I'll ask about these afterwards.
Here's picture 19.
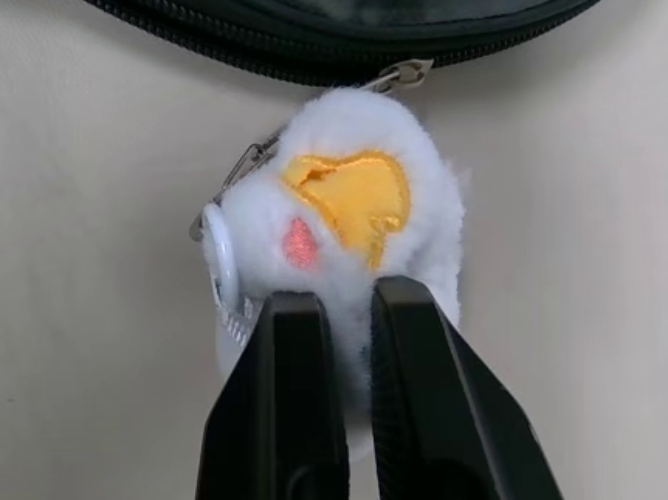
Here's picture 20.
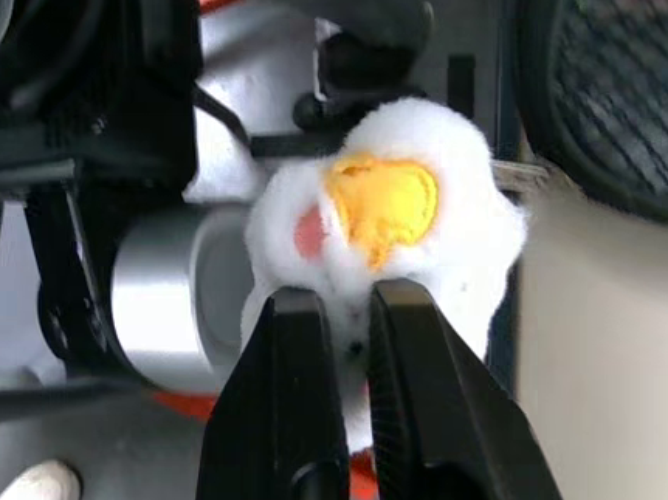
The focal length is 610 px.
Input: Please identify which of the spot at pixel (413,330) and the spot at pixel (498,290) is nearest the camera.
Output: The spot at pixel (413,330)
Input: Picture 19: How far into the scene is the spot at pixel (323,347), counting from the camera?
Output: Roughly 7.5 centimeters
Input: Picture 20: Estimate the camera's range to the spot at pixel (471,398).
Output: Roughly 7.1 centimeters
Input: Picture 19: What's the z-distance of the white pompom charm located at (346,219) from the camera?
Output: Roughly 9.5 centimeters
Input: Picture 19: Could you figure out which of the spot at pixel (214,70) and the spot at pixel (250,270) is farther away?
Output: The spot at pixel (214,70)
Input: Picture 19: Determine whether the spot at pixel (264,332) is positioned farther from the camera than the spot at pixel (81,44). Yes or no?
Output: No
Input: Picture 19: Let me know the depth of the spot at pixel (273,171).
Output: Roughly 9.9 centimeters
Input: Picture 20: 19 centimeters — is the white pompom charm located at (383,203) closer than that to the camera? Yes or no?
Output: Yes
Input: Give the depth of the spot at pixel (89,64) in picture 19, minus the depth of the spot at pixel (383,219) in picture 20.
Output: 2.4 centimeters
